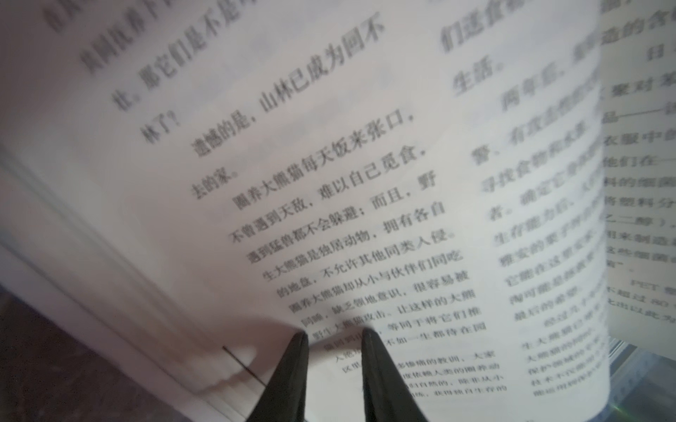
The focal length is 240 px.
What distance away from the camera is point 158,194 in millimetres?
67

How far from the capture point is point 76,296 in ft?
0.233

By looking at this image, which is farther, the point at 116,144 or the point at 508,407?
the point at 508,407

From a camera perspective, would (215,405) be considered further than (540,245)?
Yes

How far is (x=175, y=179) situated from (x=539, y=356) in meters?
0.141

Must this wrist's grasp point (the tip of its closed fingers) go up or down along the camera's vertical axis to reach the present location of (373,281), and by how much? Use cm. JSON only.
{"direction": "up", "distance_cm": 2.7}

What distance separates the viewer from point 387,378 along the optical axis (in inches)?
2.68

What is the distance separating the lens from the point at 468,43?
0.052 metres

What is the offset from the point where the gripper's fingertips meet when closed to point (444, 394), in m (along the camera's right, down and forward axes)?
(0.049, 0.028, 0.011)

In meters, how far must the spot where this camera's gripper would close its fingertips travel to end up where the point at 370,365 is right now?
0.023

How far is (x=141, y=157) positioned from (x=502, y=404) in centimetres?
16.4

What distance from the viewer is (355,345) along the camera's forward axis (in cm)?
9.4

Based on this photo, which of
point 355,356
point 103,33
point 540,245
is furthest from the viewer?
point 355,356

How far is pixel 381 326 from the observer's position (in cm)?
9.1

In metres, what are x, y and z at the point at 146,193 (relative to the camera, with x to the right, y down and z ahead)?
(-0.054, -0.004, 0.067)

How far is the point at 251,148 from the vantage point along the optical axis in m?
0.062

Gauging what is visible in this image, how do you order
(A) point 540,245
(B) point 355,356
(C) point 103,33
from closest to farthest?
1. (C) point 103,33
2. (A) point 540,245
3. (B) point 355,356

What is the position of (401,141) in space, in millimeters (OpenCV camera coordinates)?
(16, -16, 59)

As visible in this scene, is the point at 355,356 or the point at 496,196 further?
the point at 355,356

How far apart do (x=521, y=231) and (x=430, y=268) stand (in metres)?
0.028

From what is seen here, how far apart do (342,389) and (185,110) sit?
11.3 centimetres

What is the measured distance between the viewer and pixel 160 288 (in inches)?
3.07

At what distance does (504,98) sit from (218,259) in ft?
0.301

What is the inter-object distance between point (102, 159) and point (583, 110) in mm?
127

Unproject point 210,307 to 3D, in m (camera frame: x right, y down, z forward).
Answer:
(-0.045, 0.033, 0.085)

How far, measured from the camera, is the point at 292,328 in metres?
0.091

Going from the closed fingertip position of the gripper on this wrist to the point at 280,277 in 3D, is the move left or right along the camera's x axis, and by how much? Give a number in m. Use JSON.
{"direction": "left", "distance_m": 0.019}
